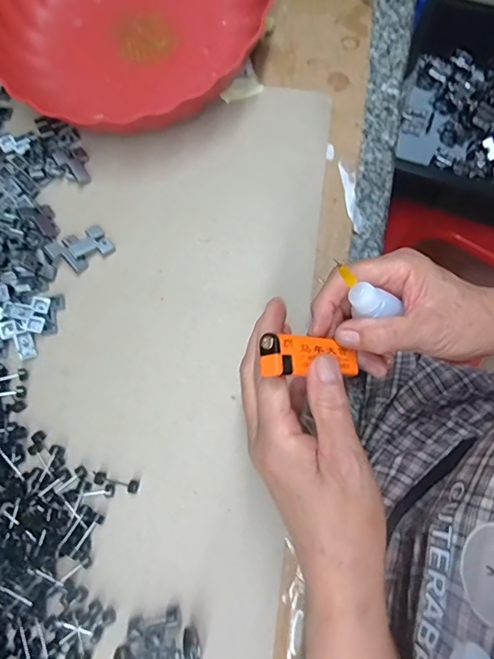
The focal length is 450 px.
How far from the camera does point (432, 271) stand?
0.898 feet

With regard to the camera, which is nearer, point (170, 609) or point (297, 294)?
point (170, 609)

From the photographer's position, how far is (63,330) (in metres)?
0.352

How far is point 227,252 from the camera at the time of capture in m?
0.361

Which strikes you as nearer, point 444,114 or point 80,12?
point 80,12

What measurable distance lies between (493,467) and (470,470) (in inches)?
0.70

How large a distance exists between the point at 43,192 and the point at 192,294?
159mm

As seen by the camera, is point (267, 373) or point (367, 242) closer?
point (267, 373)

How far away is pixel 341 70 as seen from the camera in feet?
1.315

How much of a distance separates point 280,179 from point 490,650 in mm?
332

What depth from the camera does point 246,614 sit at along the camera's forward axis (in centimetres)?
29.6

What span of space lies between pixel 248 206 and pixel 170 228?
0.067 m

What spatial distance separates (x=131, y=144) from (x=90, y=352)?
0.188 m

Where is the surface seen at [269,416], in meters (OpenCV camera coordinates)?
(0.012, 0.046, 0.238)

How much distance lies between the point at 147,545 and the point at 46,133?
13.42 inches

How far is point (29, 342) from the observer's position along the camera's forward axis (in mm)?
345

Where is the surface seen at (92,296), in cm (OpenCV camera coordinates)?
(-12.2, -2.6, 36.0)

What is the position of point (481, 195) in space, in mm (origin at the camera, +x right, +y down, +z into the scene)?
(302, -171, 563)

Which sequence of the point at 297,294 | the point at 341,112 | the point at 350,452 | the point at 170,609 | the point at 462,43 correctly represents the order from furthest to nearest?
the point at 462,43 > the point at 341,112 > the point at 297,294 > the point at 170,609 > the point at 350,452

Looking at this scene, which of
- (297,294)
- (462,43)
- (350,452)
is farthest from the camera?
(462,43)

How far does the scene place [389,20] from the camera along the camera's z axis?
428mm

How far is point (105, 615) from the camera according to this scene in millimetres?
295

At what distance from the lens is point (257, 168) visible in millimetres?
378
